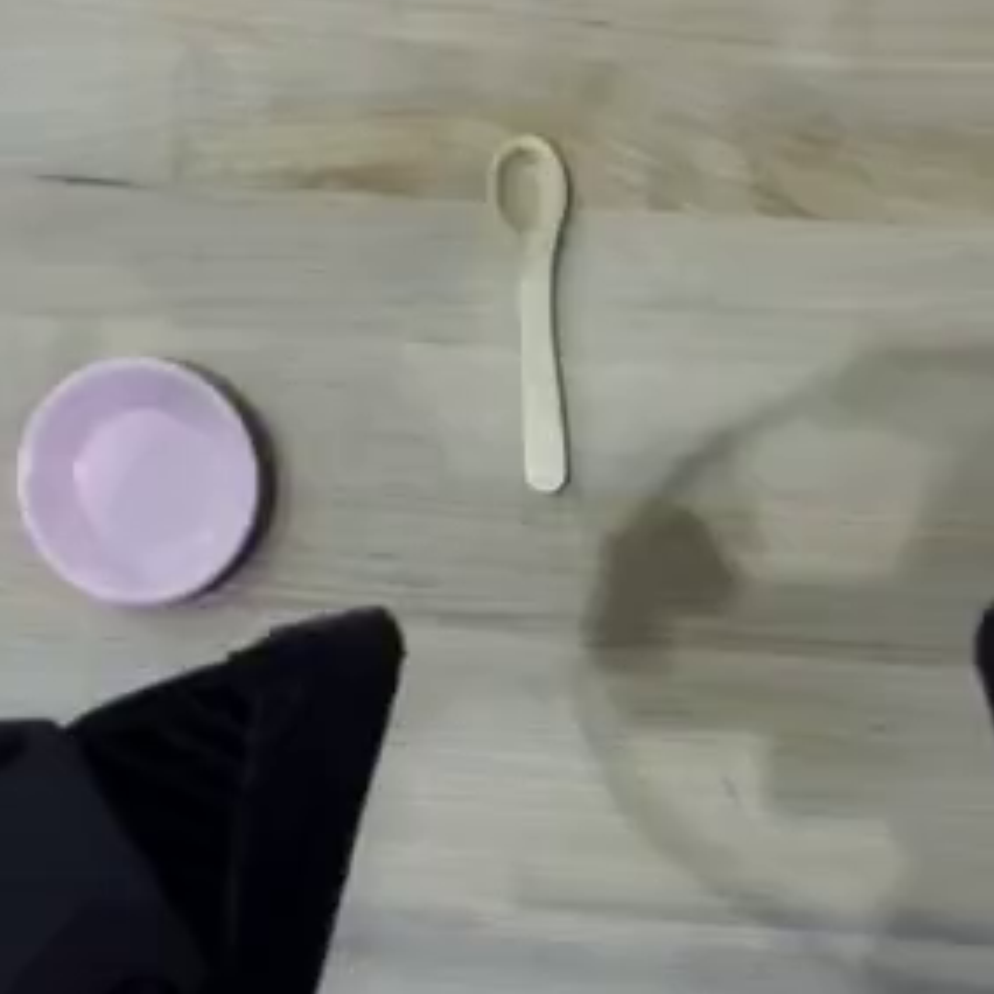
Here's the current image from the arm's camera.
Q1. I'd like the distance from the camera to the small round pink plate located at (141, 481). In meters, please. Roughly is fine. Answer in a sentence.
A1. The small round pink plate located at (141, 481) lies at roughly 0.41 meters from the camera.

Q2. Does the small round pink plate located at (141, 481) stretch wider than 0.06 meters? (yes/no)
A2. yes

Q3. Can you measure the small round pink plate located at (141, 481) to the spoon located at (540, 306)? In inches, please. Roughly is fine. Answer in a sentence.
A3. From the small round pink plate located at (141, 481) to the spoon located at (540, 306) it is 6 inches.

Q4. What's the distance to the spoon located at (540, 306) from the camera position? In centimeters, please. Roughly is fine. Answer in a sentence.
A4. The spoon located at (540, 306) is at a depth of 40 centimeters.

